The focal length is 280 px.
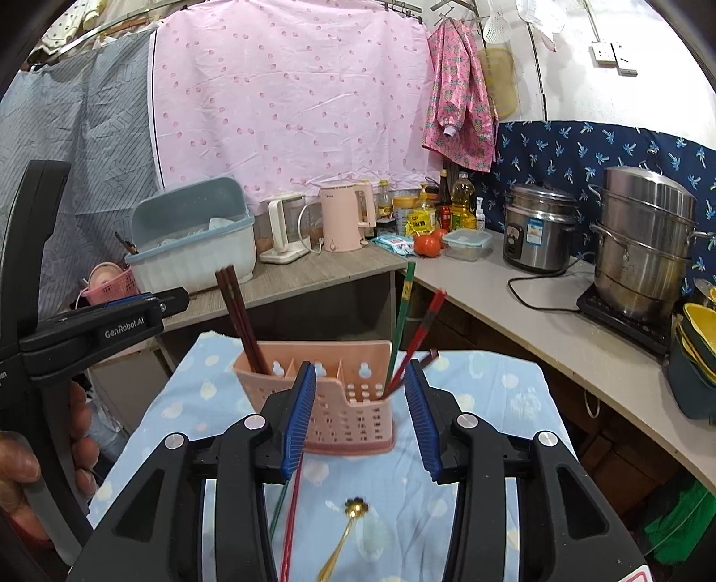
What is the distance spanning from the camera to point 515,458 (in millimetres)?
62

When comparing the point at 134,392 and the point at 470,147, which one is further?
the point at 470,147

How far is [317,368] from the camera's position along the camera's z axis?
351 mm

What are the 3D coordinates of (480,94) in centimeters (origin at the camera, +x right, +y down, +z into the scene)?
(50.3, -86.3, 83.9)

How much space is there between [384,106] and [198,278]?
999mm

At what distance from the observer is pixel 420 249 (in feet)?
3.03

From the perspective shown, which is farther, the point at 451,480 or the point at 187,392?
the point at 187,392

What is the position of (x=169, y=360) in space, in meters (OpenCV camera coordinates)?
(-0.565, 0.174, 0.669)

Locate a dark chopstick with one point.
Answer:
[429,359]

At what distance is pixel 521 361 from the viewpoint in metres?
0.44

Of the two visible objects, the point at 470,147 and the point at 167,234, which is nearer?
the point at 167,234

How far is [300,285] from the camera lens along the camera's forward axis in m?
0.73

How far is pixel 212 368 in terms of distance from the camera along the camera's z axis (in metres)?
0.50

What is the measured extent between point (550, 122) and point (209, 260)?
126.0 cm

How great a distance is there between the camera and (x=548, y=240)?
674 millimetres

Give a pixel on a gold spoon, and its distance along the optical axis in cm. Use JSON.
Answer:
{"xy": [344, 532], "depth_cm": 23.7}

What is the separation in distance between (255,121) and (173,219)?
0.45 m

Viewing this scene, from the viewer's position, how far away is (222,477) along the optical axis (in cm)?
5.2

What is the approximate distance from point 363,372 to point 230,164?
85.3cm

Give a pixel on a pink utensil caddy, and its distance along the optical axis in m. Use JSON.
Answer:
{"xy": [339, 416], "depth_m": 0.305}
